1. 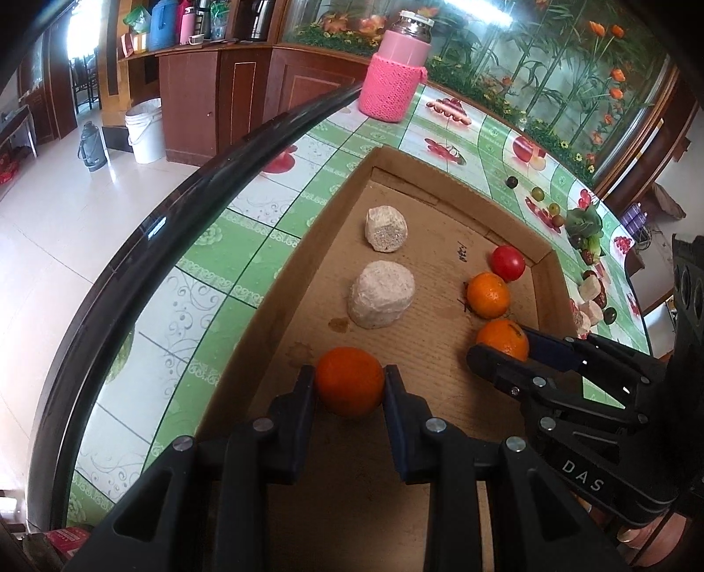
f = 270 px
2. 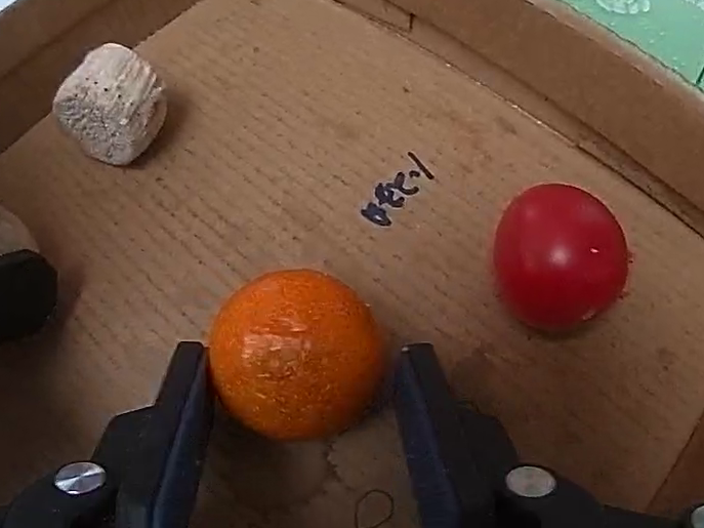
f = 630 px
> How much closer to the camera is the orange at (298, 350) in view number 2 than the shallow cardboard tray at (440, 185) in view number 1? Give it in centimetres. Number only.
10.7
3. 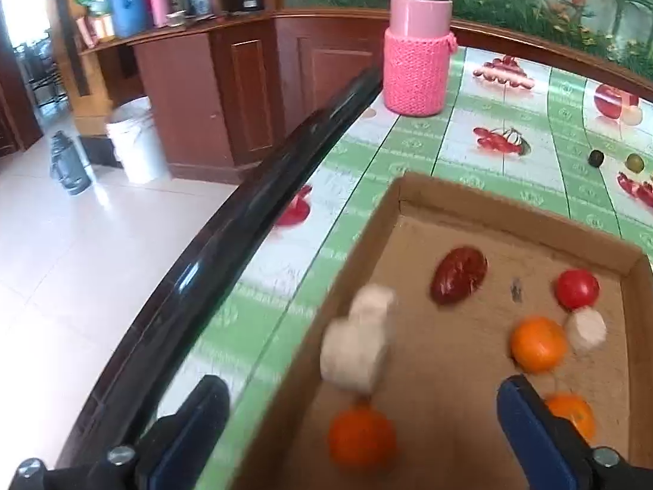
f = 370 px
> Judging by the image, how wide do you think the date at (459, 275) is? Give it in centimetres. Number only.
2.8
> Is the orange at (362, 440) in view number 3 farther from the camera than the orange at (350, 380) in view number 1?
yep
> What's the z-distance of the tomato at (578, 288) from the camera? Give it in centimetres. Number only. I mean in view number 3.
20.7
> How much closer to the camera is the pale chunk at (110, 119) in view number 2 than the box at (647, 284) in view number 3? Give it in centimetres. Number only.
5.5
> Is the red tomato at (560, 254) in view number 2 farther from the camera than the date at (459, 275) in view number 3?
nope
